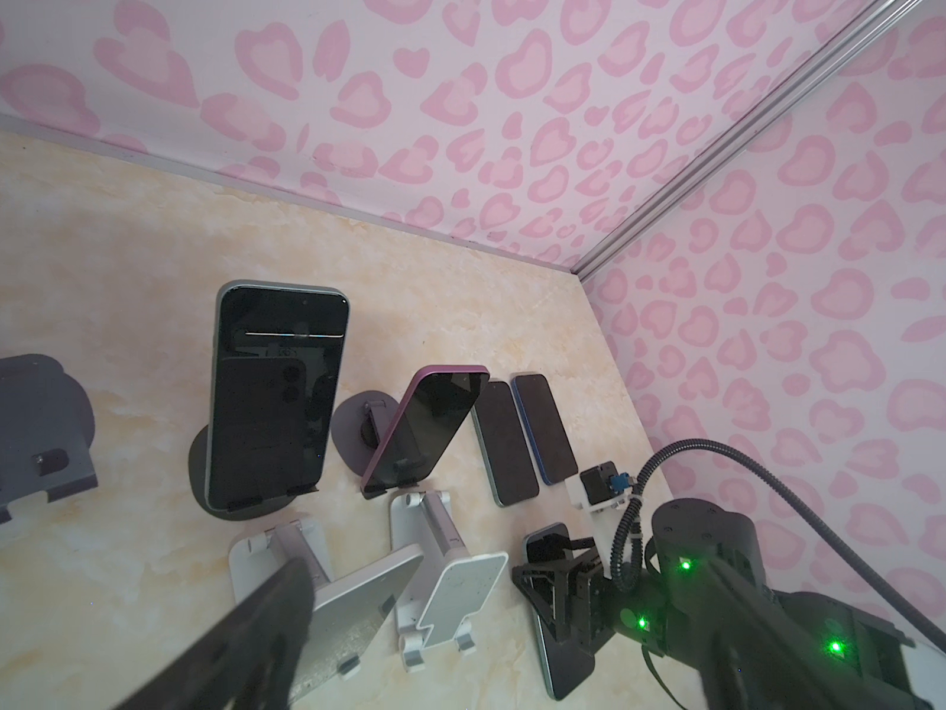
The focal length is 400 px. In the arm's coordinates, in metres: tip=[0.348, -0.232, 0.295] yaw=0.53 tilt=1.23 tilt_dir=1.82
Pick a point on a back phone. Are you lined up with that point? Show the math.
Back phone: pixel (275, 399)
Going straight down, the gripper lands at: (236, 657)
Gap right in the image ≈ -0.042 m (measured in the arm's xy plane; from this camera angle, the point appears right of the landing spot)
Gap up in the image ≈ 0.118 m
Image right, in the arm's axes = (cos(yaw), sin(yaw)) = (cos(0.53), sin(0.53)) = (0.863, 0.506)
Image up, in the arm's axes = (-sin(yaw), cos(yaw)) = (-0.506, 0.863)
Move = gap right × image right + gap up × image up = -0.042 × (0.863, 0.506) + 0.118 × (-0.506, 0.863) = (-0.096, 0.081) m
New position = tip + move = (0.348, -0.232) + (-0.096, 0.081) = (0.252, -0.151) m
Length of the move = √((-0.096)² + 0.081²) = 0.126 m
Lined up (within 0.02 m)? 0.126 ≥ 0.02, so no
